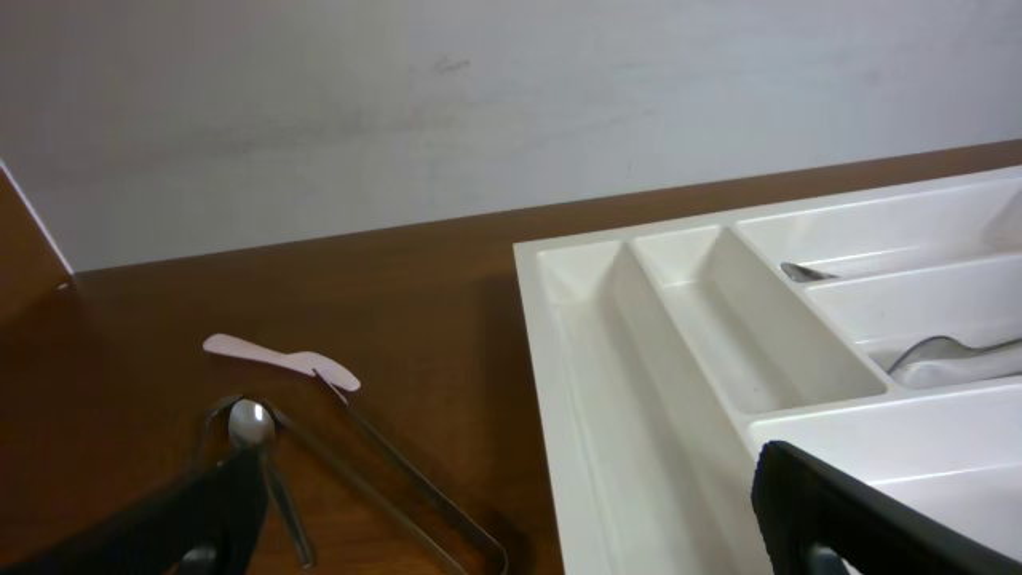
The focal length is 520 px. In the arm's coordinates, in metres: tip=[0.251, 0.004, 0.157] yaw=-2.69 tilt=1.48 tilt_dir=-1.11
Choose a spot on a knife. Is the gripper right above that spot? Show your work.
Knife: pixel (281, 360)
Where the gripper would land: below the picture
Gap right in the picture ~ -0.213 m
Gap up in the picture ~ 0.270 m
Picture right, in the arm's axes = (cos(yaw), sin(yaw)) = (cos(-2.69), sin(-2.69)) = (-0.900, -0.436)
Picture up, in the arm's axes = (-sin(yaw), cos(yaw)) = (0.436, -0.900)
Move = gap right * picture right + gap up * picture up = -0.213 * (-0.900, -0.436) + 0.270 * (0.436, -0.900) = (0.309, -0.150) m
Goal = tip + move = (0.251, 0.004) + (0.309, -0.150) = (0.560, -0.146) m
Length of the move = sqrt(0.309**2 + (-0.150)**2) = 0.343 m
Lined up (within 0.02 m)? 0.343 >= 0.02, so no
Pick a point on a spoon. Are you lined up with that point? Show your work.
Spoon: pixel (253, 422)
Where the gripper would land: below the picture
Gap right in the picture ~ -0.193 m
Gap up in the picture ~ 0.184 m
Picture right, in the arm's axes = (cos(yaw), sin(yaw)) = (cos(-2.69), sin(-2.69)) = (-0.900, -0.436)
Picture up, in the arm's axes = (-sin(yaw), cos(yaw)) = (0.436, -0.900)
Move = gap right * picture right + gap up * picture up = -0.193 * (-0.900, -0.436) + 0.184 * (0.436, -0.900) = (0.254, -0.081) m
Goal = tip + move = (0.251, 0.004) + (0.254, -0.081) = (0.505, -0.077) m
Length of the move = sqrt(0.254**2 + (-0.081)**2) = 0.267 m
Lined up (within 0.02 m)? 0.267 >= 0.02, so no
